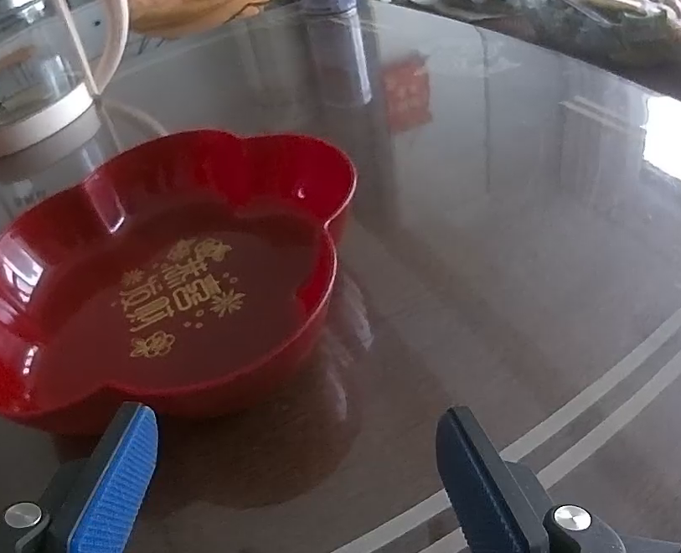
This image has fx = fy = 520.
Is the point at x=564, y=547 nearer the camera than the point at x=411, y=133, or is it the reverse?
the point at x=564, y=547
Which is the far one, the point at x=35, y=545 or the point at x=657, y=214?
the point at x=657, y=214
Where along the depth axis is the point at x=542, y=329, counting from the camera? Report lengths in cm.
18.5 centimeters
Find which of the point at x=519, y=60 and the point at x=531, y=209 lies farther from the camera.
the point at x=519, y=60
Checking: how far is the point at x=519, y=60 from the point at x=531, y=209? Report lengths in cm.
21.4 centimeters
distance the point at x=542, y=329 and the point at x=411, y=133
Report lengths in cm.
17.0 centimeters
